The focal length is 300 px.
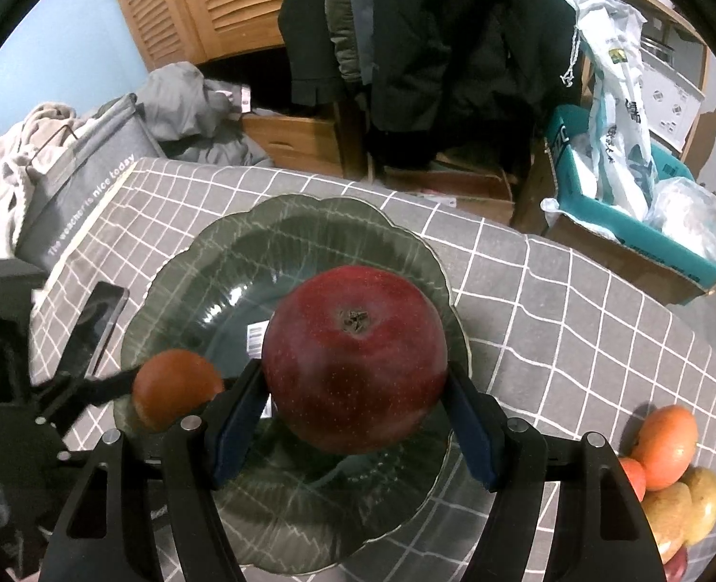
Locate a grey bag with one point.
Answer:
(80, 196)

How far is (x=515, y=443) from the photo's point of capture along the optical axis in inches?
2.47

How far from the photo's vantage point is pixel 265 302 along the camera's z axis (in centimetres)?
22.6

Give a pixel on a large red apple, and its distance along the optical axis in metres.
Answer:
(355,359), 0.083 metres

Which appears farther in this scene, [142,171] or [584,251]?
[142,171]

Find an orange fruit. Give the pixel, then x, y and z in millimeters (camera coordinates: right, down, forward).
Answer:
(175, 387), at (-109, 58, 146)

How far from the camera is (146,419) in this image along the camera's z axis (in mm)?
134

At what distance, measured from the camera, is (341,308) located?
0.303ft

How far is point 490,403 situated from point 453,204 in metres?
0.51

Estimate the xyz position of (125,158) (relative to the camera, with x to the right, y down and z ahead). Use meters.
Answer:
(-0.403, -0.230, 0.355)

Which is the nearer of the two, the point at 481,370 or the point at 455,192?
the point at 481,370

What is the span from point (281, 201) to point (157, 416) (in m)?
0.18

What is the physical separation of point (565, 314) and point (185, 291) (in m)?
0.29

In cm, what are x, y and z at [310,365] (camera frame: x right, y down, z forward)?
(-1.4, 2.2, 8.5)

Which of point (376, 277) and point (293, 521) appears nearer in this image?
point (376, 277)

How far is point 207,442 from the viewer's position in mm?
64

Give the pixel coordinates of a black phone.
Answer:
(99, 325)

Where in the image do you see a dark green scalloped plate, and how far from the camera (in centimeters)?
(199, 239), 21.9 centimeters

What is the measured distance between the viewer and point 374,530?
122 mm

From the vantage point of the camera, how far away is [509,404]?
0.15m

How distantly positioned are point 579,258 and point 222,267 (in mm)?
296

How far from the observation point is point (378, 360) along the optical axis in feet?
0.28
